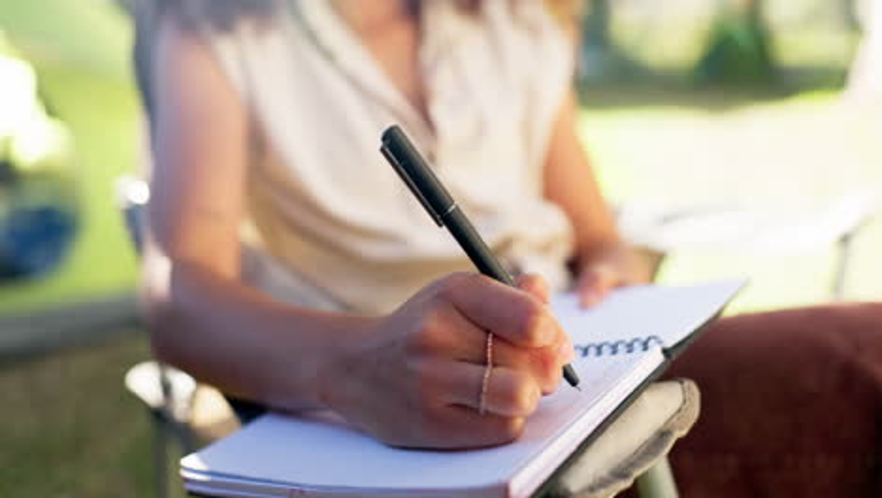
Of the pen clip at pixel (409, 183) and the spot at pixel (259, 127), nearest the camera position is the pen clip at pixel (409, 183).
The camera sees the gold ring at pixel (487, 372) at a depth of 66 centimeters.
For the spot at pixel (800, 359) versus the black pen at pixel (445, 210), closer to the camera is the black pen at pixel (445, 210).
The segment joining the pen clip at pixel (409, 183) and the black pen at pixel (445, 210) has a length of 2 centimeters.
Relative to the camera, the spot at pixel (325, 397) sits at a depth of 74 centimeters.
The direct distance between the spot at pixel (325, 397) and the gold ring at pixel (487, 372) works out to 11 centimeters.
